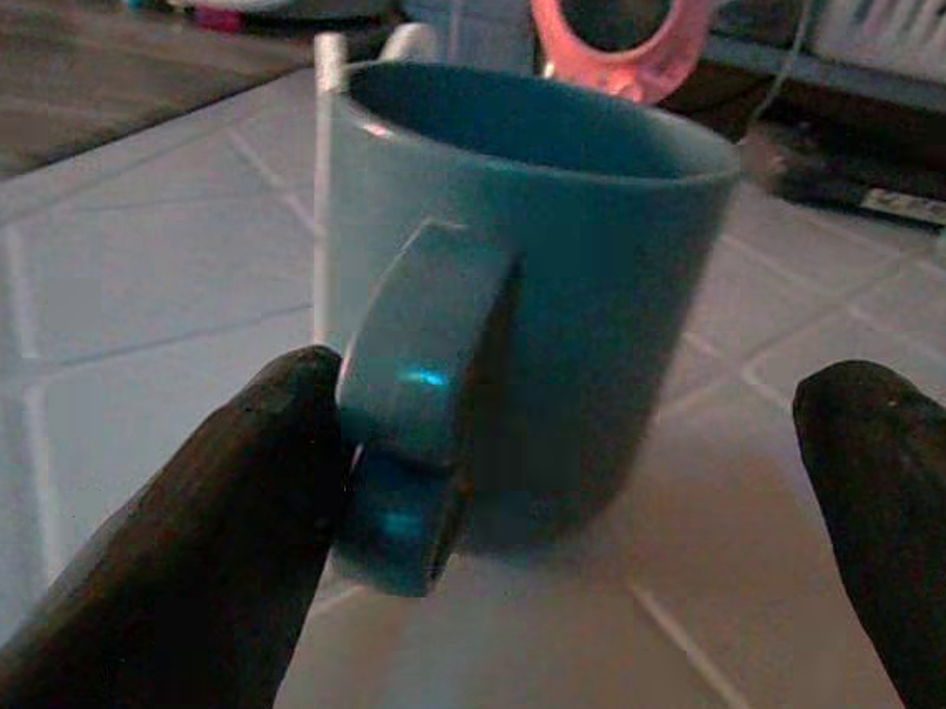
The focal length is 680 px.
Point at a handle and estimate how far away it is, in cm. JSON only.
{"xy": [421, 358], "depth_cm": 8.0}
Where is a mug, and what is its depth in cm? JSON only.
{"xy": [521, 225], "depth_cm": 10.0}
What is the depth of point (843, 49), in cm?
53.4
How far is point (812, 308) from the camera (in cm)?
32.2
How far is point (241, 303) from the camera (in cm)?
22.6
